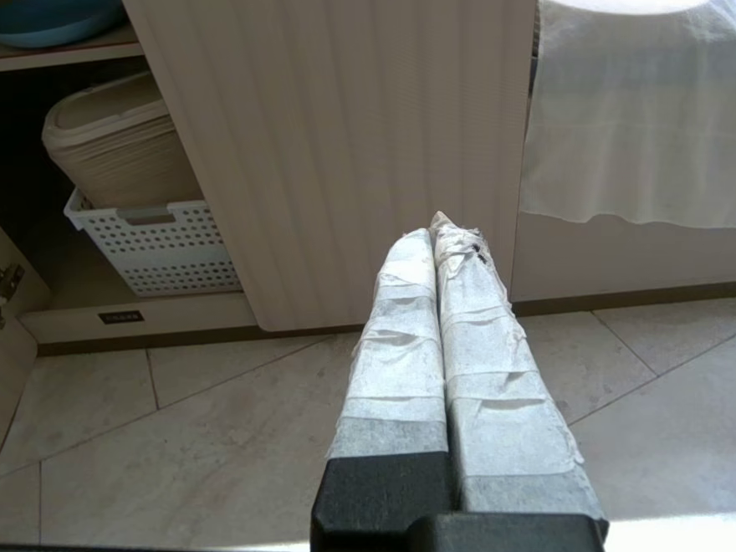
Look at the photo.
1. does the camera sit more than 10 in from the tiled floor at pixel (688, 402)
Yes
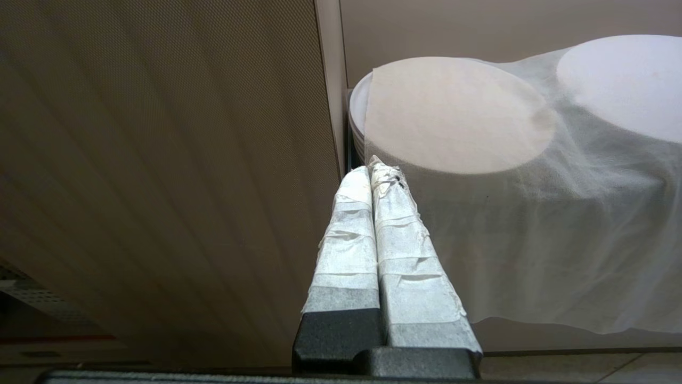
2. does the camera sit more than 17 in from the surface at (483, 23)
Yes
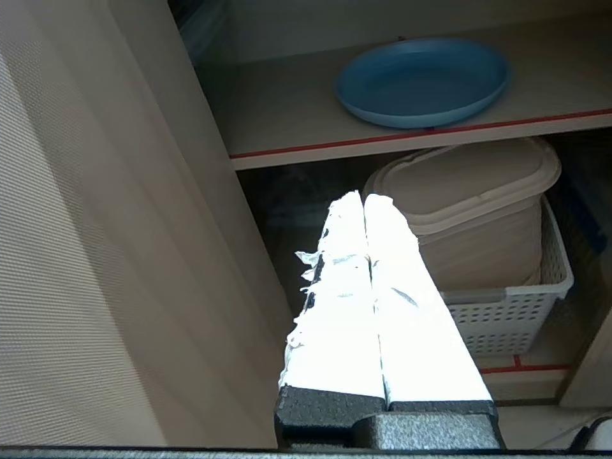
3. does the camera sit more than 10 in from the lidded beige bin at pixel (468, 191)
Yes
